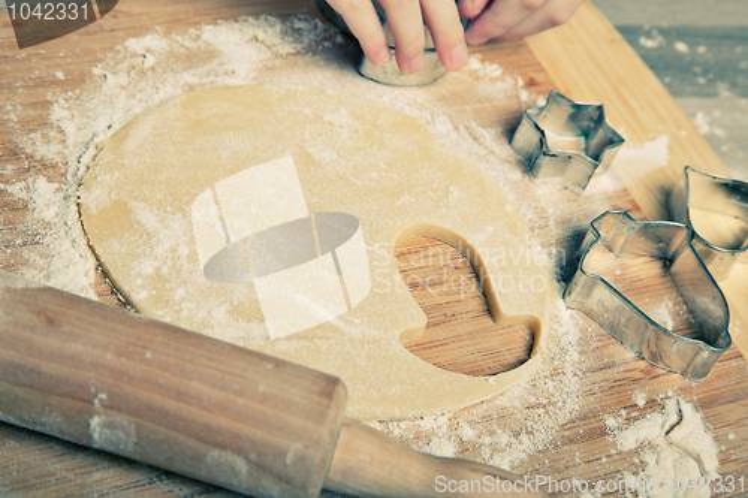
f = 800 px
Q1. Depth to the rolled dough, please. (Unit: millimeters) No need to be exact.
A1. 335 mm

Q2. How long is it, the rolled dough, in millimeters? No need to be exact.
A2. 195 mm

